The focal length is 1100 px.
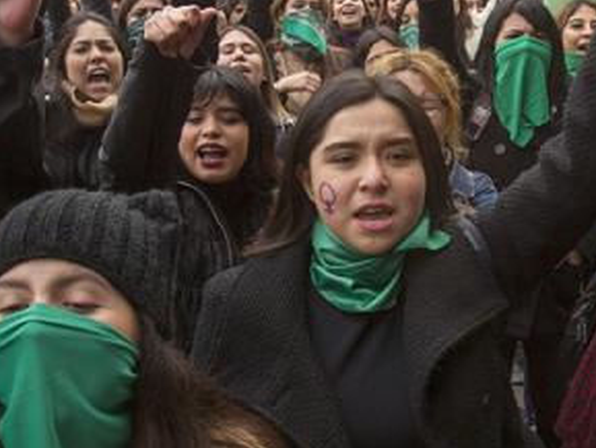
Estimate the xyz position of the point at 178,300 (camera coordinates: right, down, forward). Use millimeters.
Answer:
(-295, 192, 2819)

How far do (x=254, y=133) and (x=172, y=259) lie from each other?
1.29 m

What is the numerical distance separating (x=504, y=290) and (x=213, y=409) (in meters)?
0.64

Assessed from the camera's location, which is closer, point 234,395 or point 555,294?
point 234,395

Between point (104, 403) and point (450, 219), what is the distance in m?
0.87

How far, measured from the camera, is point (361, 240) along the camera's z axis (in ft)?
7.20

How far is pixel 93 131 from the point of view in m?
3.84

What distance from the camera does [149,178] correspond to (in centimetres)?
299

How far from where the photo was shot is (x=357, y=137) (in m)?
2.24

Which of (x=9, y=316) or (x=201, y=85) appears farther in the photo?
(x=201, y=85)

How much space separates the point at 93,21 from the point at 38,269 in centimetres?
290

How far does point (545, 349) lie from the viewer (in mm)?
4024

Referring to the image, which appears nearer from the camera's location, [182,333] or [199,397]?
[199,397]

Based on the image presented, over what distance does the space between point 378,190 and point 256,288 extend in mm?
312

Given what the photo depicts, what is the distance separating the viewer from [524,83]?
4528 millimetres

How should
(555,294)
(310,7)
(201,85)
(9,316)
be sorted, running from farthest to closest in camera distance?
(310,7), (555,294), (201,85), (9,316)

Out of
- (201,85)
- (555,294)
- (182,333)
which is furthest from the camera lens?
(555,294)

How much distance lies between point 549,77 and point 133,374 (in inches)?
124

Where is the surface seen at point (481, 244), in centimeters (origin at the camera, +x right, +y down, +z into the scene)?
(38, 4, 225)

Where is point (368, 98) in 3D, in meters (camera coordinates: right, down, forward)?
(0.15, -0.26, 2.29)

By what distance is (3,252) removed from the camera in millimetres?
1925

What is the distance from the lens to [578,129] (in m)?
2.11

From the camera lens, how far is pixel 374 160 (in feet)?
7.30
